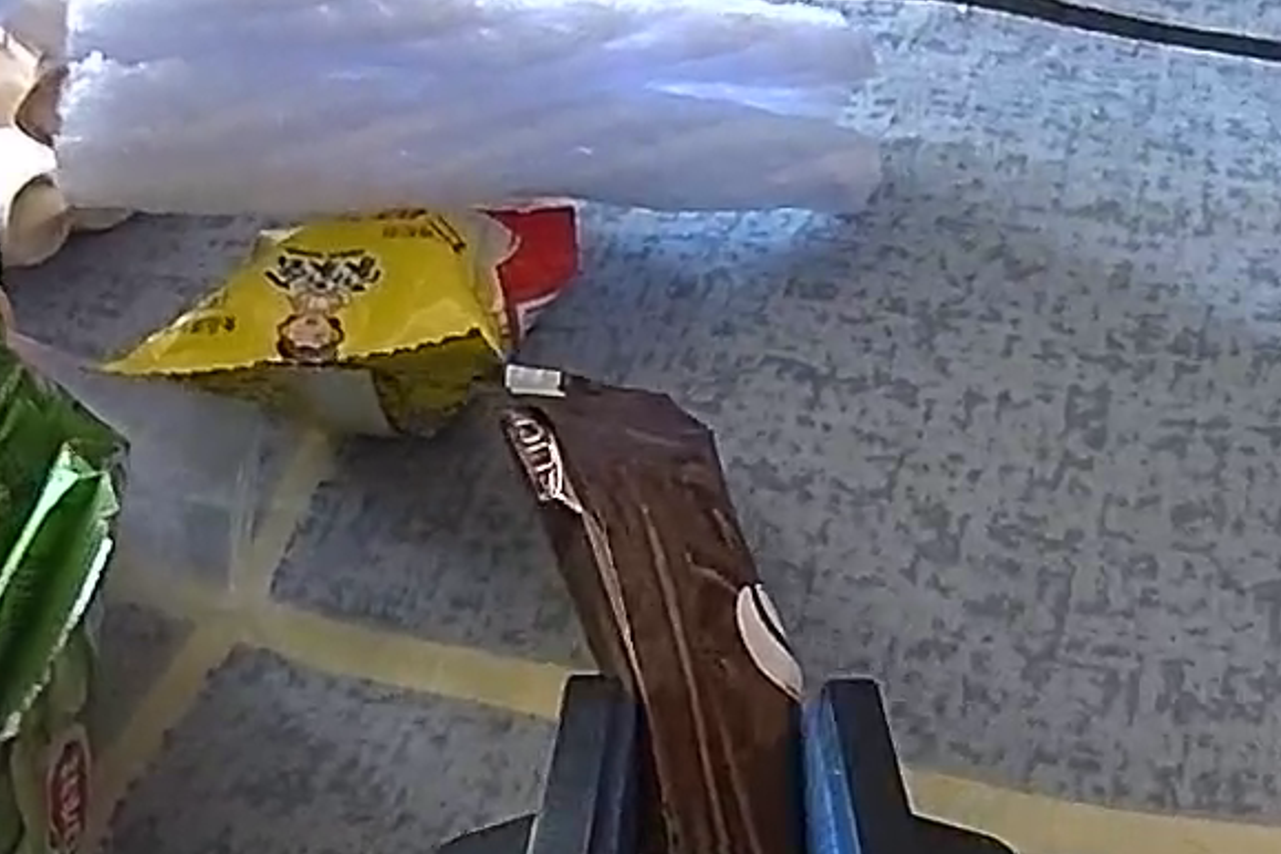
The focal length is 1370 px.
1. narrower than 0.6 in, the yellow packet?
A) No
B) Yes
A
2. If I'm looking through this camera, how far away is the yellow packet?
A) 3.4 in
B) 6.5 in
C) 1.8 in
B
